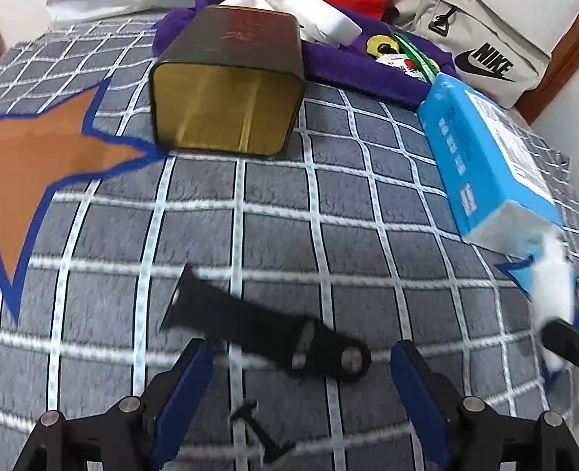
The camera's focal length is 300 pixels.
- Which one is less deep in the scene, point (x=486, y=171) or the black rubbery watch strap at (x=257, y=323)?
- The black rubbery watch strap at (x=257, y=323) is in front.
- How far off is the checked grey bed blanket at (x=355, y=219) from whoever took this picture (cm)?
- Around 17.4 cm.
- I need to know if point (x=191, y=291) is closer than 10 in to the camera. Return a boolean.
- true
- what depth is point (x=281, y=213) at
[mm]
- Point (x=281, y=213) sits about 161 mm away.
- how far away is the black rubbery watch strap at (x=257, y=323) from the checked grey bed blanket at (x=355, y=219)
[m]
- ~0.087 m
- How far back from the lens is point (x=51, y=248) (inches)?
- Estimated at 4.6 in.
